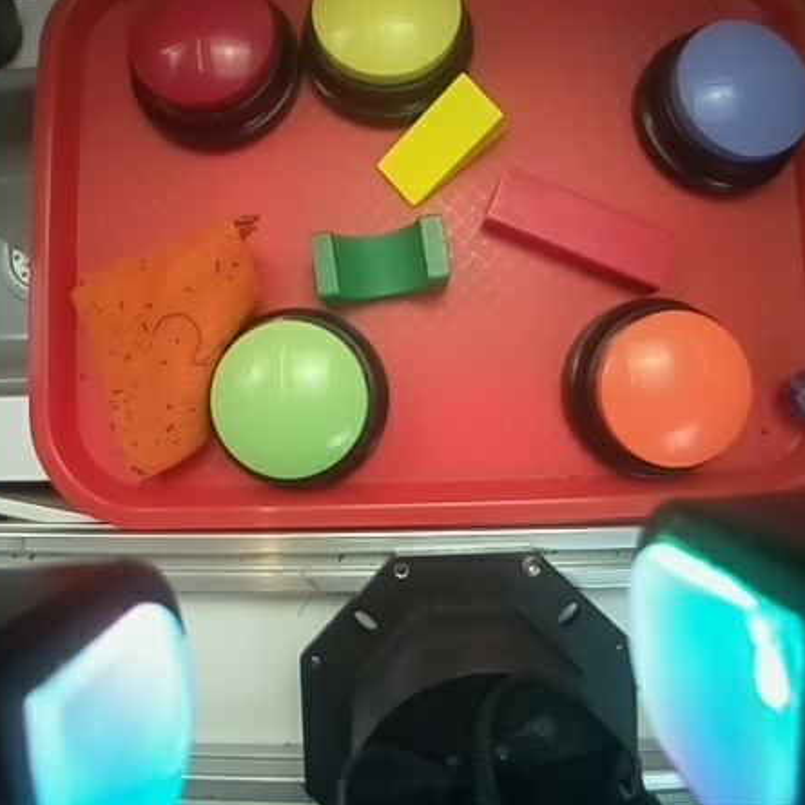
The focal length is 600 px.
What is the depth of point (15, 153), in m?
0.321
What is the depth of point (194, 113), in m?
0.280
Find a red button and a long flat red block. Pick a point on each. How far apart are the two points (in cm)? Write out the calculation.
Red button: pixel (205, 51), depth: about 26.9 cm
Long flat red block: pixel (581, 229), depth: about 28.3 cm
Difference in the image plane: about 19.4 cm
Depth difference = 28.3 - 26.9 = 1.4 cm
Straight-line distance = sqrt(difference in the image plane^2 + depth difference^2) = sqrt(19.4^2 + 1.4^2) = 19.5 cm
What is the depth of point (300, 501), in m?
0.290
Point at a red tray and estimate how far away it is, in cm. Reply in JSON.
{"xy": [461, 465], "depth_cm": 29.7}
